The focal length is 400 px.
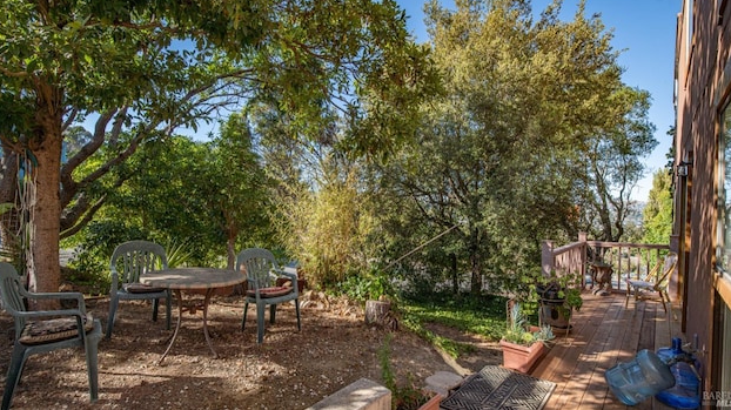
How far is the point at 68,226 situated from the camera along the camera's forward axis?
546cm

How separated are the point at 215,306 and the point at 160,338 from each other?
4.44ft

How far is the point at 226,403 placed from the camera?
2621 millimetres

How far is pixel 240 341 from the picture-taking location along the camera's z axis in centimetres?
375

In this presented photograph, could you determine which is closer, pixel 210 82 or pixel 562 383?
pixel 562 383

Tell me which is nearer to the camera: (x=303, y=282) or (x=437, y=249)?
(x=303, y=282)

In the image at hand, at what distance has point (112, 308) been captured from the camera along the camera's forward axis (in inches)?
142

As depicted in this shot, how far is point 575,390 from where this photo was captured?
3.19 meters

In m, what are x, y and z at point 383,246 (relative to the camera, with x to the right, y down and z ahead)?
(0.41, 0.92, 8.89)

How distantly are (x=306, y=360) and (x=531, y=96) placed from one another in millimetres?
7463

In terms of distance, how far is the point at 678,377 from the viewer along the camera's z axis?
9.50 feet

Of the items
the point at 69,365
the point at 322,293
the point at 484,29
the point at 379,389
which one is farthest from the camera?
the point at 484,29

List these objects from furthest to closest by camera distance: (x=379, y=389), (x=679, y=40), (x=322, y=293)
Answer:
(x=679, y=40)
(x=322, y=293)
(x=379, y=389)

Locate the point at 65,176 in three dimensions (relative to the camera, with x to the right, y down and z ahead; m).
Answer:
(-3.41, -0.32, 4.51)

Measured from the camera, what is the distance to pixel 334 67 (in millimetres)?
4555

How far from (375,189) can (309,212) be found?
3.25 metres

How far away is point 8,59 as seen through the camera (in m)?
2.50

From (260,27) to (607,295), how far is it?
6.97m

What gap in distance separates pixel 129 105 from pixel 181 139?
3756mm

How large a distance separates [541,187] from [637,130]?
7196 mm

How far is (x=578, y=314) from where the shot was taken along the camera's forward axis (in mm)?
5491

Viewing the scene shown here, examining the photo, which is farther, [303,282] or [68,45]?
[303,282]

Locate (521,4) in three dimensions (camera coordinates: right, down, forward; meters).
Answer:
(4.69, -6.06, 11.86)
